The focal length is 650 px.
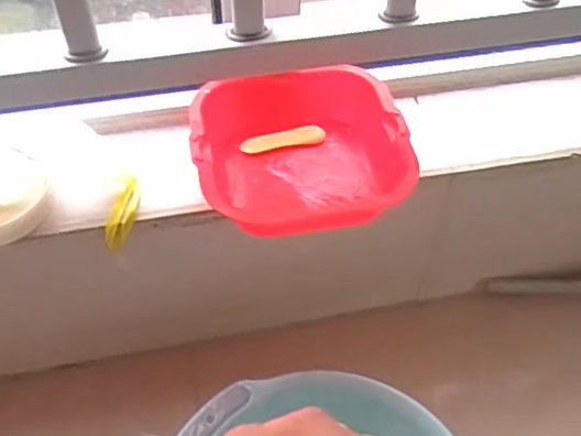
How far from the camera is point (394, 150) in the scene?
1.913 feet

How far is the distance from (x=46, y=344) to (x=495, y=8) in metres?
0.587

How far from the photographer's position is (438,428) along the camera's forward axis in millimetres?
587

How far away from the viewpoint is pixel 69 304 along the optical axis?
718 millimetres

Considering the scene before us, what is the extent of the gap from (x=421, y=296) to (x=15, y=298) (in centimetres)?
45.6

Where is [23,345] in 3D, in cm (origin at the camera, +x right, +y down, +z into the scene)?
(-30.1, 14.4, 74.1)

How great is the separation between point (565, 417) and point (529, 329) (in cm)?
10.4

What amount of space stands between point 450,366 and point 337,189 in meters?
0.317

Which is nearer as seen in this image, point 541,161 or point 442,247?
point 541,161

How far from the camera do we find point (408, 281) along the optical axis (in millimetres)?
754

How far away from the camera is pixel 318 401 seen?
1.996 ft

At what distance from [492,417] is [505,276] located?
16.8 centimetres

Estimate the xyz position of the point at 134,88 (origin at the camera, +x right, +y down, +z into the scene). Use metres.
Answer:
(-0.132, -0.109, 0.553)

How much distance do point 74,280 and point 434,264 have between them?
0.397 meters

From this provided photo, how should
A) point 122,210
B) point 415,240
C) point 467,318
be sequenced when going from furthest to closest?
1. point 467,318
2. point 415,240
3. point 122,210

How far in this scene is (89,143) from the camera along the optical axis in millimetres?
620

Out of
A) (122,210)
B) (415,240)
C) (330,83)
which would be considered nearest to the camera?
(122,210)

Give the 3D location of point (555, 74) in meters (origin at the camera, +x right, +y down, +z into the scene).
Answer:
(0.302, -0.164, 0.740)

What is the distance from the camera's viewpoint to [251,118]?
2.141 feet

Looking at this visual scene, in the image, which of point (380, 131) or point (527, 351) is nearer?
point (380, 131)

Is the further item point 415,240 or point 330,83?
point 415,240

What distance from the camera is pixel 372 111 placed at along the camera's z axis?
2.021 feet

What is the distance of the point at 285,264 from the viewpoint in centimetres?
69.7
